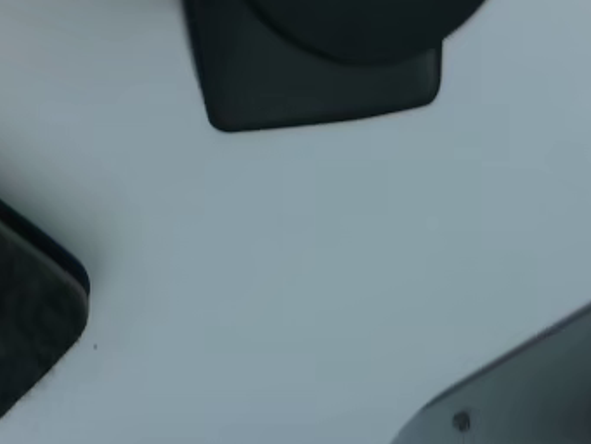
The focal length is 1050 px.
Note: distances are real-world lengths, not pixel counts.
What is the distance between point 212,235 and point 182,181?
1.6 centimetres

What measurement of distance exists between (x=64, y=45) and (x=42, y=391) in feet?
0.299

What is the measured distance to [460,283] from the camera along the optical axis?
0.286 meters

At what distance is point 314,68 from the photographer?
245 mm

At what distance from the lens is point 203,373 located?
28.3 centimetres

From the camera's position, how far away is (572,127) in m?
0.273

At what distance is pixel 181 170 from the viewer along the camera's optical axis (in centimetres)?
26.0

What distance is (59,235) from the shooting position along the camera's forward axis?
0.856ft

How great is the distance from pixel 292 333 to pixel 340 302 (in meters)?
0.016

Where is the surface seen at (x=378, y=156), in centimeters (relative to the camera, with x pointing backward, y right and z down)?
(-26.8, 2.1, -1.6)

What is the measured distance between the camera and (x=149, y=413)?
285mm

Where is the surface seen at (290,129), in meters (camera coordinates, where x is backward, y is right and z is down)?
(-0.261, -0.001, -0.023)

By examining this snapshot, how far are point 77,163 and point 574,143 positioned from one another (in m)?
0.126

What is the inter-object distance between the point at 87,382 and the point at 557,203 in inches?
5.27

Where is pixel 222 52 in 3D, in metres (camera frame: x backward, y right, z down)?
(-0.239, -0.016, -0.037)

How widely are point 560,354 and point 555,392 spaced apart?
0.51 inches

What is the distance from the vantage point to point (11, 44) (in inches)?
9.56

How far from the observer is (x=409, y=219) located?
276 mm
